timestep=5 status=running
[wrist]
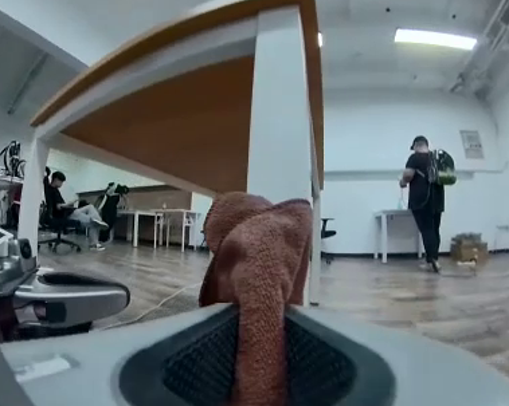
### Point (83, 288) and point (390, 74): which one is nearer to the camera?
point (83, 288)

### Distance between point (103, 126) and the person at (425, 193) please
2.76 m

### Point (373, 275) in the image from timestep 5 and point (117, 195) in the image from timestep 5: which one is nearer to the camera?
point (373, 275) in the image from timestep 5

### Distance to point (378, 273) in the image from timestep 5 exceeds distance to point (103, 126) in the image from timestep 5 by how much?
1.37 m

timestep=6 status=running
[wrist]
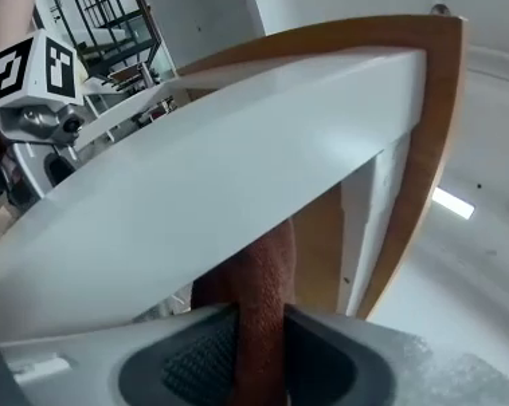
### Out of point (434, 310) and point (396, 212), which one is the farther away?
point (434, 310)

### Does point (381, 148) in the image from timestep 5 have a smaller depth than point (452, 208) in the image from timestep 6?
no

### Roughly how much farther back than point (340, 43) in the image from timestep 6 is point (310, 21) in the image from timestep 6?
1.93 m

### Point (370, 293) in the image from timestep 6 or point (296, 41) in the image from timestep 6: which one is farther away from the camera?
point (370, 293) in the image from timestep 6

